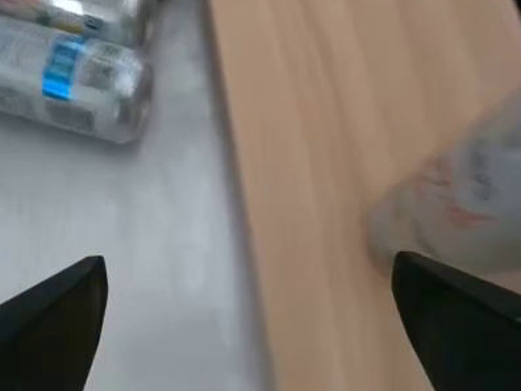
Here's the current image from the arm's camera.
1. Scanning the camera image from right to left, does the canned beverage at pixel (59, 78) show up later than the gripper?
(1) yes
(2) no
1
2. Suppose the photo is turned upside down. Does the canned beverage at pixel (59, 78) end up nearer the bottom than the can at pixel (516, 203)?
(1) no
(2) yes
2
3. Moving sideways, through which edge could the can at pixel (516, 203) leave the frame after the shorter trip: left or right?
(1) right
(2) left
1
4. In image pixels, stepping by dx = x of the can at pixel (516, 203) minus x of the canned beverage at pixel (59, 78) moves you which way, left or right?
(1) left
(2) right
2
